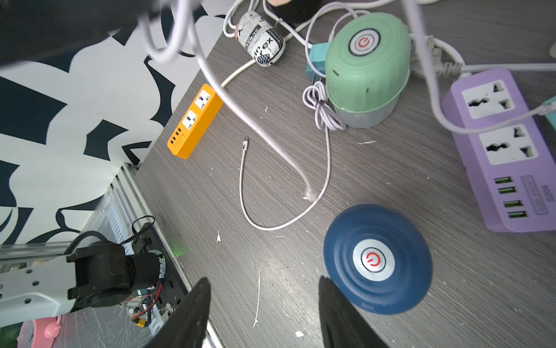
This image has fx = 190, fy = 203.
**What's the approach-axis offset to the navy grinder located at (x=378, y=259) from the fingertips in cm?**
4.7 cm

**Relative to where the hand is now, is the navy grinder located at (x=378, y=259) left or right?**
Right

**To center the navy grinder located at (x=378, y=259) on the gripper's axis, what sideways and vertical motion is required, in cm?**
8.6 cm to the right, 3.5 cm down

